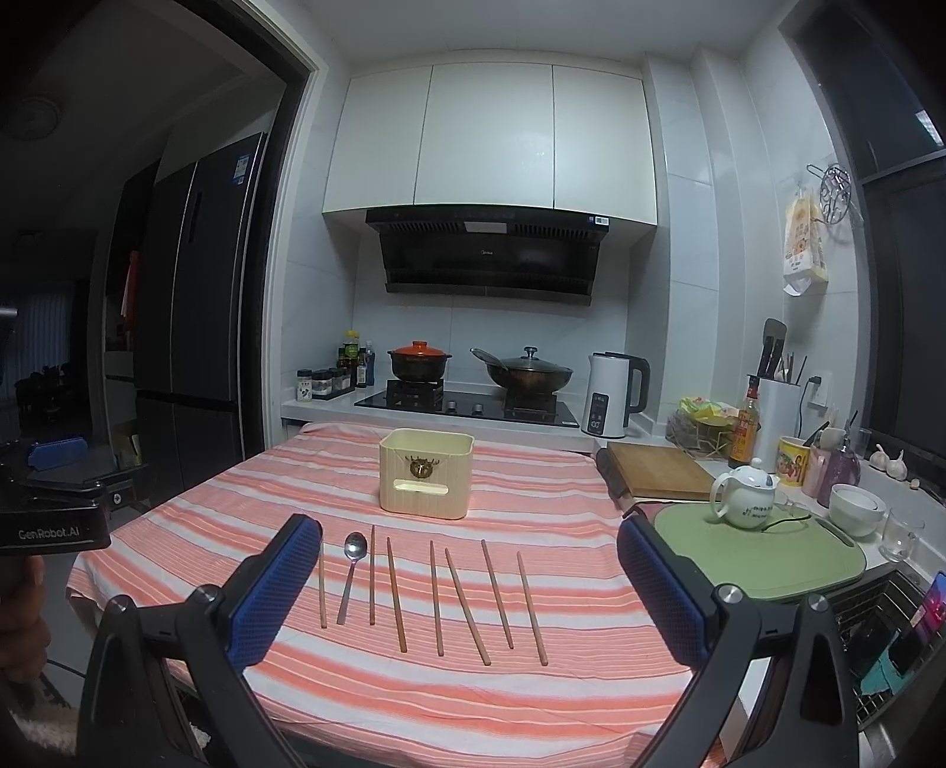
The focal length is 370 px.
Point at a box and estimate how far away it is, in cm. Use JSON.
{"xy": [426, 482], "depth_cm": 62.4}
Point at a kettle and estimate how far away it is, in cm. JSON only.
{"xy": [612, 392], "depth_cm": 100.2}
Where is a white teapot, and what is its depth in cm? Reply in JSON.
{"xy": [746, 496], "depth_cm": 42.6}
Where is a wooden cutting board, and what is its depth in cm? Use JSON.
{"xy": [660, 469], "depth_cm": 71.2}
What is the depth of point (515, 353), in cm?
163.1
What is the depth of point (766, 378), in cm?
73.8
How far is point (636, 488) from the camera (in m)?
0.612
